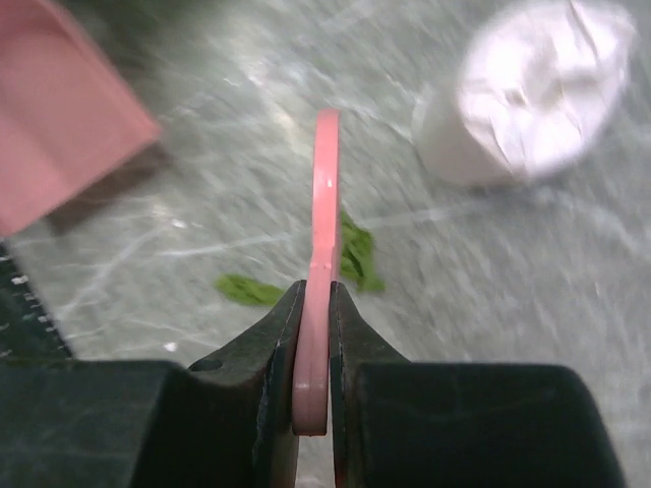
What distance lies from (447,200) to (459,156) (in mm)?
79

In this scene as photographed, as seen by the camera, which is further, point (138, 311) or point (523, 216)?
point (523, 216)

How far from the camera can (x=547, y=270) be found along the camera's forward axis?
37.0 cm

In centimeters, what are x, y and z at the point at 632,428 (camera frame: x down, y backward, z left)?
(17.7, -37.6, -28.4)

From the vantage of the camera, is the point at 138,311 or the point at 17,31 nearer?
the point at 17,31

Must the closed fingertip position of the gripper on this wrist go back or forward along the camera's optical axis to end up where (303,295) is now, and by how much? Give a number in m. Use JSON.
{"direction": "back", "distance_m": 0.025}

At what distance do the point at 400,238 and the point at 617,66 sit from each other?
19.5 centimetres

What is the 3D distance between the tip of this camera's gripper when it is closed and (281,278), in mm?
208

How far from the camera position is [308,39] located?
1.164 feet

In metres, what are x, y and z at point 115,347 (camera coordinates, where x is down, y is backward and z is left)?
(0.091, -0.343, 0.188)

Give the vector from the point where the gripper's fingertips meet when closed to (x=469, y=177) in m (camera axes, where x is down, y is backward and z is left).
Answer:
(-0.069, -0.161, -0.111)

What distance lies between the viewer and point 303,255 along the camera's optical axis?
0.355 metres

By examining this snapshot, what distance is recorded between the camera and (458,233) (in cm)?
36.4

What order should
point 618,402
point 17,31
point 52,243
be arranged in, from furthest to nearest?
point 618,402
point 52,243
point 17,31

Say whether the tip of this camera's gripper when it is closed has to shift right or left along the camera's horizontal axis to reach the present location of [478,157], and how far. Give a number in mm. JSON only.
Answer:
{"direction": "right", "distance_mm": 103}

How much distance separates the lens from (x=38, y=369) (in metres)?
0.034

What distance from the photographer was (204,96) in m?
0.348

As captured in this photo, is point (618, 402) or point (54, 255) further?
point (618, 402)

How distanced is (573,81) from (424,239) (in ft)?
0.540

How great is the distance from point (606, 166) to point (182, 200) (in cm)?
39.2

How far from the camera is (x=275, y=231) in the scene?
0.352 meters

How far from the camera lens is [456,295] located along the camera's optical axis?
1.194ft

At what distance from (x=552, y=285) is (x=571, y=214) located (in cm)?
6.9

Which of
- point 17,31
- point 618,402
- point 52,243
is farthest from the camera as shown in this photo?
point 618,402

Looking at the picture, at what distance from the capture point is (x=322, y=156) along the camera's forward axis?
16.4 centimetres

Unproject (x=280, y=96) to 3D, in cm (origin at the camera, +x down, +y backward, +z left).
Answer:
(-12.9, -35.3, 4.7)

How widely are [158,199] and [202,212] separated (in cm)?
4.0
